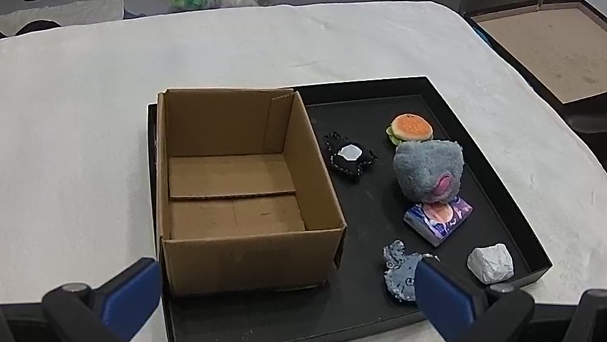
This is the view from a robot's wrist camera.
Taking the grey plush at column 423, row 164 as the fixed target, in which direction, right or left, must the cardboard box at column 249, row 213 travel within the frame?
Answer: Right
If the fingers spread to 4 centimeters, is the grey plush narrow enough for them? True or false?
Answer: False
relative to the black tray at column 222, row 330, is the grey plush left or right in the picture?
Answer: Right
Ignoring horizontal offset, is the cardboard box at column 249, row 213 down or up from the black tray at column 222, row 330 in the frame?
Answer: Up
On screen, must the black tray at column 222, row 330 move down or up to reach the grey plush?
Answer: Up
